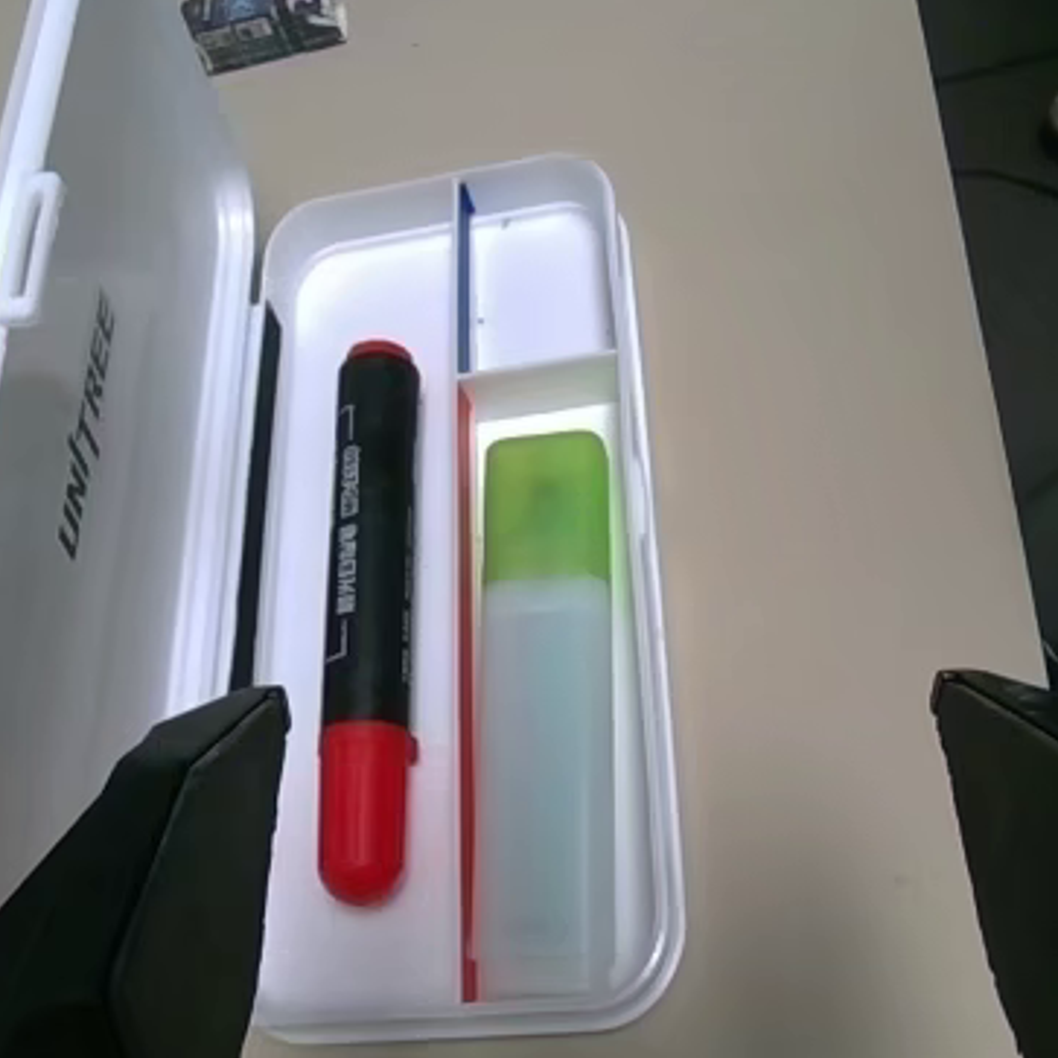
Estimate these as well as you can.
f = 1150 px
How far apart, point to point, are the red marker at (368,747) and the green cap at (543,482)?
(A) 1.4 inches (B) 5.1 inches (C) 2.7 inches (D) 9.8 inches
C
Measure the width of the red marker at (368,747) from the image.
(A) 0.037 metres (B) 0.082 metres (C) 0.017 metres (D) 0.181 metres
C
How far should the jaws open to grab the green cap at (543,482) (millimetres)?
26 millimetres
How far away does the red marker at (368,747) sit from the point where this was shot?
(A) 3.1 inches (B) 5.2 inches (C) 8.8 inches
C
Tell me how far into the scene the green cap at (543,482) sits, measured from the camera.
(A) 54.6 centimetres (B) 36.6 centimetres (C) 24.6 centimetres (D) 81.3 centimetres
C
